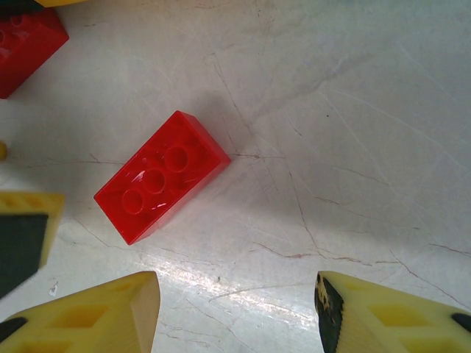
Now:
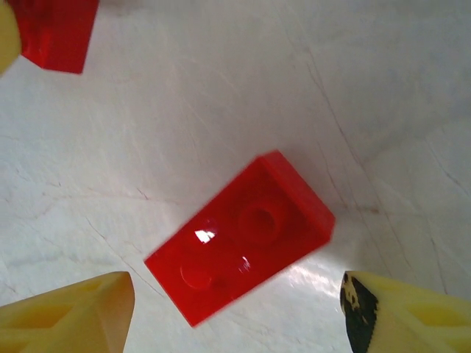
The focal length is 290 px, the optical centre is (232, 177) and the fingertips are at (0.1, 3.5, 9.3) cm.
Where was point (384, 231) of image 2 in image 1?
[262, 170]
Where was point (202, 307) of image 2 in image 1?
[136, 227]
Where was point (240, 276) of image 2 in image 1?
[164, 198]
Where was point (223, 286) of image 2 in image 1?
[152, 208]
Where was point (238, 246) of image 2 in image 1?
[163, 175]
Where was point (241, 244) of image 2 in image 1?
[165, 174]
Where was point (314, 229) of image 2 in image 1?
[211, 155]
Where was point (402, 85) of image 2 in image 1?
[267, 76]
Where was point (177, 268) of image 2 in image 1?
[120, 199]
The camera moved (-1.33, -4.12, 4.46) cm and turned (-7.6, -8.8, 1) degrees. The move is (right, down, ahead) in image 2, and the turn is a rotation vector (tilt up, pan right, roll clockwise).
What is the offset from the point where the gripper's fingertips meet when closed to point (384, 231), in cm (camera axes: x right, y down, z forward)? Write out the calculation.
In image 1: (262, 170)
Lens distortion: small
Corrected for the turn = (262, 170) rotated by (7.6, 8.8, -1) degrees = (308, 129)
Parallax in y = 129 - 231 = -102 px
Pixels from centre = 129 - 177 = -48 px
Depth = (focal length * move down - pixels from centre * move ahead) / parallax = (290 * (-4.12) - (-48) * 4.46) / (-102) = (-1194.8 - (-214.08)) / (-102) = -980.72 / (-102) = 9.6 cm
Right of the camera = (x - centre x) * depth / focal length = (384 - 232) * 9.6 / 290 = 5.0 cm
Down from the camera = (y - centre y) * depth / focal length = (231 - 177) * 9.6 / 290 = 1.8 cm
Offset = (right, down, depth) - fingertips = (5.0, 1.8, 9.6) - (0.1, 3.5, 9.3) = (4.9, -1.7, 0.3) cm
Would closing now pinch that exact spot? maybe
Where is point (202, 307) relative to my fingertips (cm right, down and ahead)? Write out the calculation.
In image 1: (136, 227)
Lens distortion: small
Corrected for the turn = (136, 227) rotated by (7.6, 8.8, -1) degrees = (185, 188)
Parallax in y = 188 - 307 = -119 px
Pixels from centre = 188 - 177 = 11 px
Depth = (focal length * move down - pixels from centre * move ahead) / parallax = (290 * (-4.12) - 11 * 4.46) / (-119) = (-1194.8 - 49.06) / (-119) = -1243.86 / (-119) = 10.5 cm
Right of the camera = (x - centre x) * depth / focal length = (202 - 232) * 10.5 / 290 = -1.1 cm
Down from the camera = (y - centre y) * depth / focal length = (307 - 177) * 10.5 / 290 = 4.7 cm
Offset = (right, down, depth) - fingertips = (-1.1, 4.7, 10.5) - (0.1, 3.5, 9.3) = (-1.2, 1.2, 1.2) cm
Would closing now pinch that exact spot? maybe
